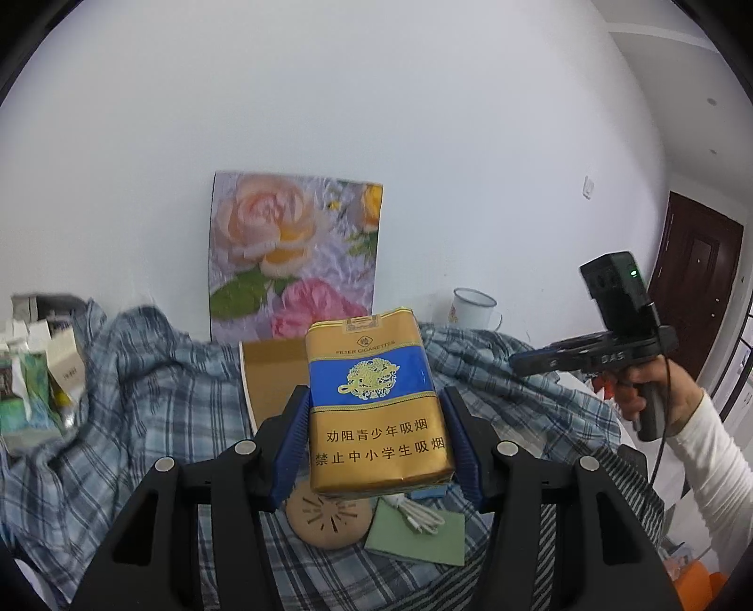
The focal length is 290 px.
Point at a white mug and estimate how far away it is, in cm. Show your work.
Position in the image: (473, 308)
Opposite edges: (451, 304), (491, 313)
Size in pixels = √((491 - 451)² + (313 - 304)²) = 41 px
Real size ≈ 9.3 cm
Distance = focal length × real size / size in pixels = 290 × 9.3 / 41 = 65.8 cm
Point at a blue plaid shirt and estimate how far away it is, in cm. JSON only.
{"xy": [141, 414], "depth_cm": 25.6}
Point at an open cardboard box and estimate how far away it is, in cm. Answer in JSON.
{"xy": [271, 372], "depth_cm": 40.8}
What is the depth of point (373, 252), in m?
0.514
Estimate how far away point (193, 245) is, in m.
0.402
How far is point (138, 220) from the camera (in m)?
0.334
